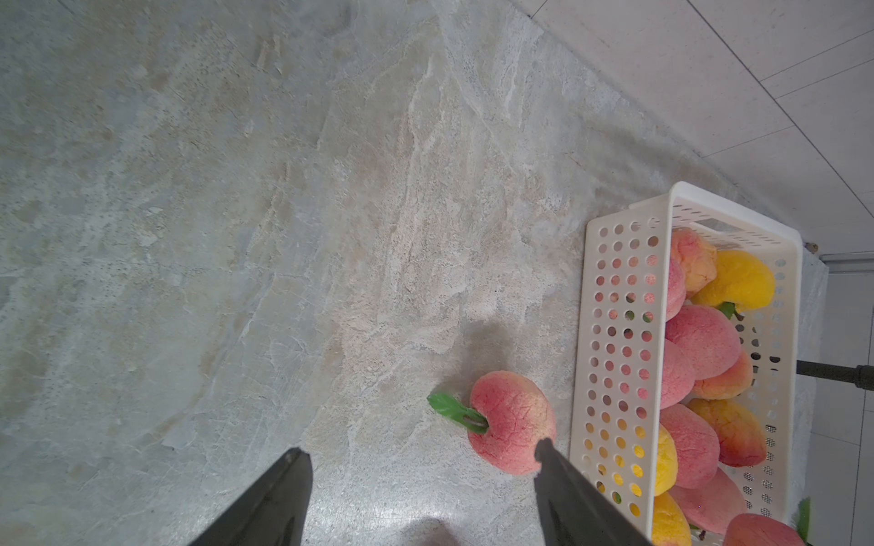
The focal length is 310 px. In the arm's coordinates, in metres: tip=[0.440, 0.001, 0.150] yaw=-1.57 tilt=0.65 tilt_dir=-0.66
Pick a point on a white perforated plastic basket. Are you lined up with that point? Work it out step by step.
White perforated plastic basket: pixel (617, 391)
Spot straight below the gripper: (345, 364)
Gap right in the picture ≈ 0.223 m
Gap up in the picture ≈ -0.032 m
Picture right, in the arm's axes = (cos(yaw), sin(yaw)) = (cos(-1.57), sin(-1.57)) = (0.001, -1.000)
Picture up, in the arm's axes = (-sin(yaw), cos(yaw)) = (1.000, 0.001)
Move = gap right × picture right + gap up × picture up = 0.223 × (0.001, -1.000) + (-0.032) × (1.000, 0.001) = (-0.032, -0.223) m
New position = tip + move = (0.440, 0.001) + (-0.032, -0.223) = (0.408, -0.222) m
Length of the move = √((-0.032)² + (-0.223)²) = 0.225 m
Lined up (within 0.02 m)? 0.225 ≥ 0.02, so no
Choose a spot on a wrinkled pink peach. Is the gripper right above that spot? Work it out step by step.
Wrinkled pink peach: pixel (508, 399)
Spot straight below the gripper: (345, 364)
Gap right in the picture ≈ 0.102 m
Gap up in the picture ≈ -0.022 m
Picture right, in the arm's axes = (cos(yaw), sin(yaw)) = (cos(-1.57), sin(-1.57)) = (0.001, -1.000)
Picture up, in the arm's axes = (-sin(yaw), cos(yaw)) = (1.000, 0.001)
Move = gap right × picture right + gap up × picture up = 0.102 × (0.001, -1.000) + (-0.022) × (1.000, 0.001) = (-0.022, -0.102) m
New position = tip + move = (0.440, 0.001) + (-0.022, -0.102) = (0.418, -0.101) m
Length of the move = √((-0.022)² + (-0.102)²) = 0.104 m
Lined up (within 0.02 m)? 0.104 ≥ 0.02, so no
